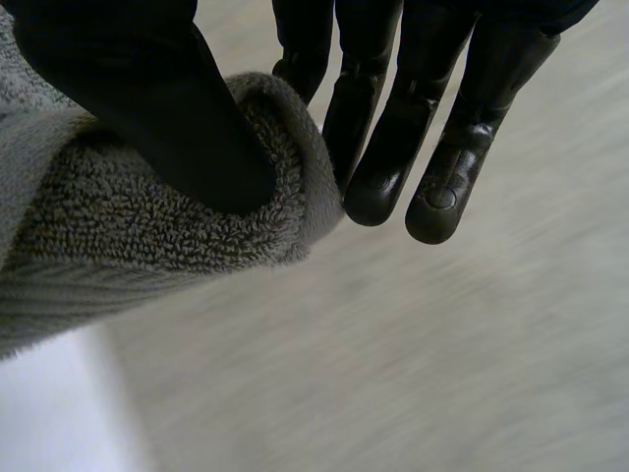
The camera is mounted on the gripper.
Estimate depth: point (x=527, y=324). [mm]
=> The camera is 543 millimetres from point (x=527, y=324).
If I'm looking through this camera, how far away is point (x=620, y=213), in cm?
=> Roughly 55.8 centimetres.
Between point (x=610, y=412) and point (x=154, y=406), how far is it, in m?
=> Straight line: 0.627 metres.
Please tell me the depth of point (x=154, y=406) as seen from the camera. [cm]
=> Looks like 55.7 centimetres.
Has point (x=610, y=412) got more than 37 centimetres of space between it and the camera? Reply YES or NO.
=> YES
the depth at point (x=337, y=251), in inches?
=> 23.2 inches or so.
